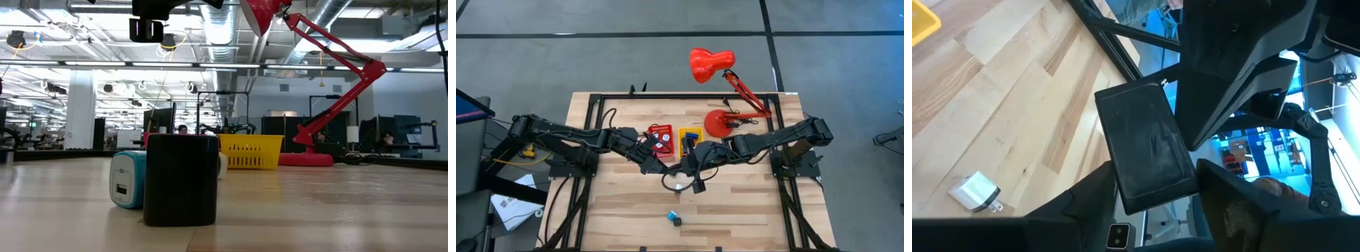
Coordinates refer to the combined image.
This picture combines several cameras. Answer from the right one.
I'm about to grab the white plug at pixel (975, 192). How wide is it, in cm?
around 4.5 cm
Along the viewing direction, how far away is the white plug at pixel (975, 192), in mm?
around 233 mm
